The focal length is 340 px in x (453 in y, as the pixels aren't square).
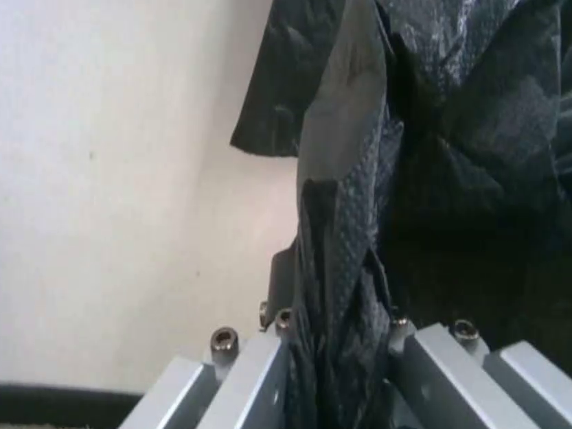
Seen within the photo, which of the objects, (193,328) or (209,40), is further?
(193,328)

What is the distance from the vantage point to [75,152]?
35.9cm

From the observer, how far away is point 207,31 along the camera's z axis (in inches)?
13.09

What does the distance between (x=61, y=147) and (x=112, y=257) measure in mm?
112

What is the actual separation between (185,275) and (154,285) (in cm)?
4.1

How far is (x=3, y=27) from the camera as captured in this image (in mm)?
303

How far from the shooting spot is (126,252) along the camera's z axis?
0.417 meters

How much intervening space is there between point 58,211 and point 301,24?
312 mm

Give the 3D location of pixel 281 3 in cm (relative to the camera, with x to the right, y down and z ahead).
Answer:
(-0.3, -12.0, 25.3)

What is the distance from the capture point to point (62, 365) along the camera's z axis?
0.462 metres

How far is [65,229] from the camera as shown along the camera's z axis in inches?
15.40

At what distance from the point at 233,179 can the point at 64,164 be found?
0.178 meters

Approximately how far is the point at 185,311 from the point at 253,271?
0.104 metres

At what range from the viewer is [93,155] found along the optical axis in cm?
36.3

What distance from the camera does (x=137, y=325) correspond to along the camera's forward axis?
46.3 centimetres

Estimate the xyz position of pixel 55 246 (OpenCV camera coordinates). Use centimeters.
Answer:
(-26.7, 2.8, 39.6)

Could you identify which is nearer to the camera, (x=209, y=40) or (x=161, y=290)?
(x=209, y=40)

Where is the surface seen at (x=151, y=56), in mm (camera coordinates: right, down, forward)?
(-132, -117, 333)

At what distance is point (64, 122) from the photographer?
34.4 cm

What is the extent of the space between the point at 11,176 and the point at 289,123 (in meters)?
0.298

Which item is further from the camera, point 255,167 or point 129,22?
point 255,167
